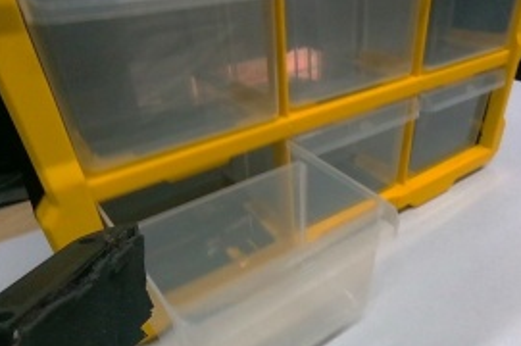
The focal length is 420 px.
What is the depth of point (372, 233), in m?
0.208
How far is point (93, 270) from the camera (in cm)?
7.2
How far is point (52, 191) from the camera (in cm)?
18.7
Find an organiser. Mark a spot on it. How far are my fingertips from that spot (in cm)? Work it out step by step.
Where the fingertips would meet: pixel (343, 254), depth ≈ 11.4 cm
Organiser: pixel (158, 64), depth ≈ 19.8 cm
Ahead = object depth − fingertip depth = 19.8 − 11.4 = 8.4 cm
Right of the fingertips ≈ -8.1 cm
Down from the fingertips ≈ -8.5 cm
Straight-line distance = √(ahead² + right² + down²) = √(8.4² + (-8.1)² + (-8.5)²) = 14.4 cm
